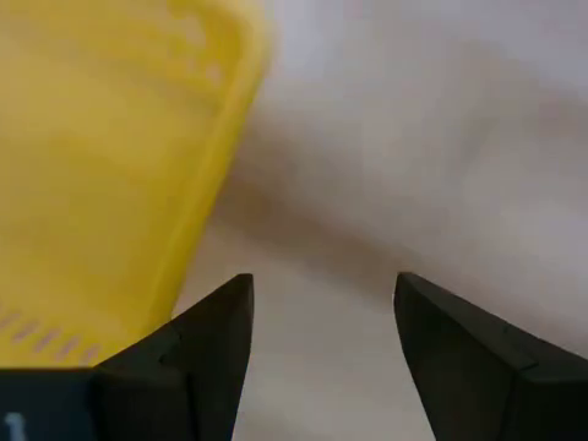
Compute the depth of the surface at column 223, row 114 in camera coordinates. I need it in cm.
13.0 centimetres
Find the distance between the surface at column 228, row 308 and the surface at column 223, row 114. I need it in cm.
7.2 centimetres
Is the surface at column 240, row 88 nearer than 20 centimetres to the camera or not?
Yep
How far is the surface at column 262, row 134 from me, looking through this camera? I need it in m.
0.131 metres
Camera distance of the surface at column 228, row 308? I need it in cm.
8.3 centimetres
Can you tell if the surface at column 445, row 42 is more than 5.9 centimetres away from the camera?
Yep
